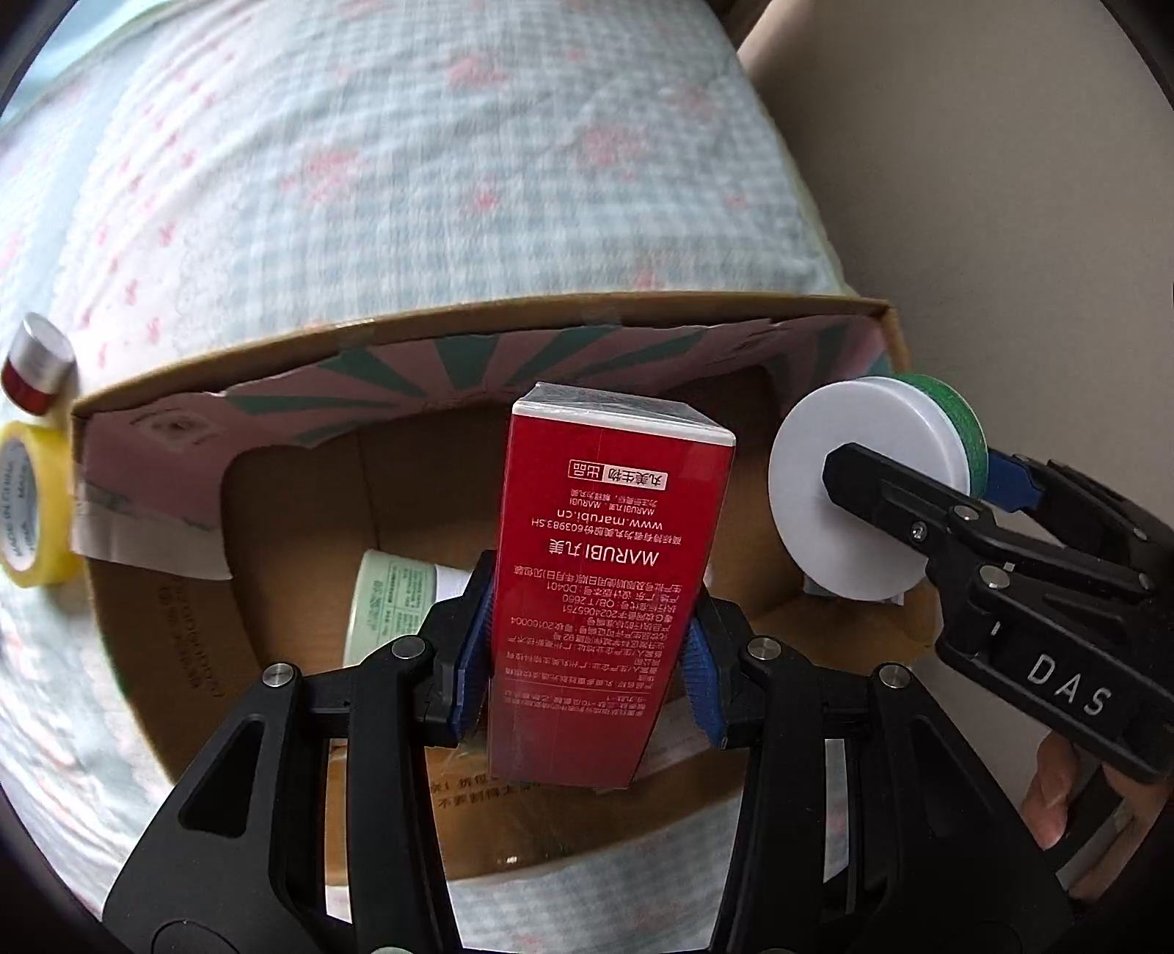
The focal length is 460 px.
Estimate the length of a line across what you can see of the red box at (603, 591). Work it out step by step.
True size ≈ 4.2 cm
Edges: (496, 576), (692, 604)
Apparent size = √((692 - 496)² + (604 - 576)²) = 198 px
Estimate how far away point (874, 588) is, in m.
0.13
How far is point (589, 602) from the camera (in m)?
0.09
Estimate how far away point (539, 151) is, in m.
0.21
